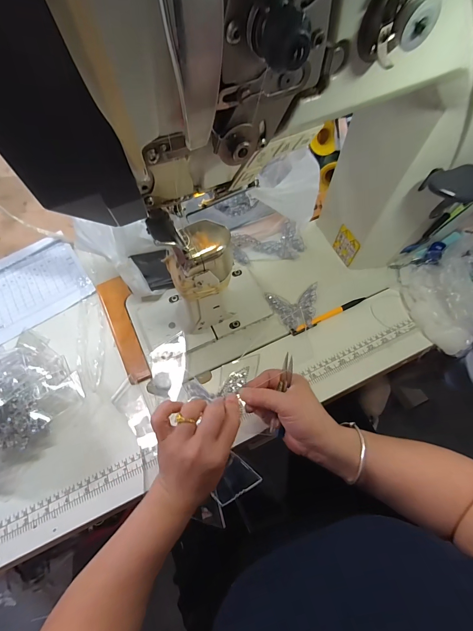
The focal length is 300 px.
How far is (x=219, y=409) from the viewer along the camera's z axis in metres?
0.291

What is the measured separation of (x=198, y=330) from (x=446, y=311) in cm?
36.5

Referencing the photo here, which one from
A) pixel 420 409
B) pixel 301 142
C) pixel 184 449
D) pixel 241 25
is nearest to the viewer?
pixel 241 25

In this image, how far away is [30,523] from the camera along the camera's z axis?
349 mm

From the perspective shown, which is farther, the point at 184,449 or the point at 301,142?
the point at 184,449

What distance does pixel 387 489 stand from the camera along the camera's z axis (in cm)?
30.7

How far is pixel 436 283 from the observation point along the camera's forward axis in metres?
0.453

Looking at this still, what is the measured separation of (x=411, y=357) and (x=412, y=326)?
4.8cm

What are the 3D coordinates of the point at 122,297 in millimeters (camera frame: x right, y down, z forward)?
(-191, -29, 500)

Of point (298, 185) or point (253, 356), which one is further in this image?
point (298, 185)

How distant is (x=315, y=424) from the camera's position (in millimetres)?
306

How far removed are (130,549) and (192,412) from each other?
0.143 metres

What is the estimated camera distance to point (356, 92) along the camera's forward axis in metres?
0.207

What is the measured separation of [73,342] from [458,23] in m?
0.550

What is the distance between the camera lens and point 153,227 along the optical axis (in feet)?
0.933

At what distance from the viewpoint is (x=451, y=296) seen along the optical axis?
0.415 metres

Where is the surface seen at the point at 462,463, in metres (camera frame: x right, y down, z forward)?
(0.250, 0.164, 0.321)

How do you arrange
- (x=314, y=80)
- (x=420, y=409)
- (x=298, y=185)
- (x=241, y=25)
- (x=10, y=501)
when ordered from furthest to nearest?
(x=420, y=409), (x=298, y=185), (x=10, y=501), (x=314, y=80), (x=241, y=25)

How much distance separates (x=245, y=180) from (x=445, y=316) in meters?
0.365

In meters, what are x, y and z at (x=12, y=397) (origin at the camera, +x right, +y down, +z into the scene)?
(-0.284, 0.105, 0.371)

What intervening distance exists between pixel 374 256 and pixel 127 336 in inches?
16.36

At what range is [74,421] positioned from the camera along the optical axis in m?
0.416

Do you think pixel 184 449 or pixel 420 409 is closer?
pixel 184 449
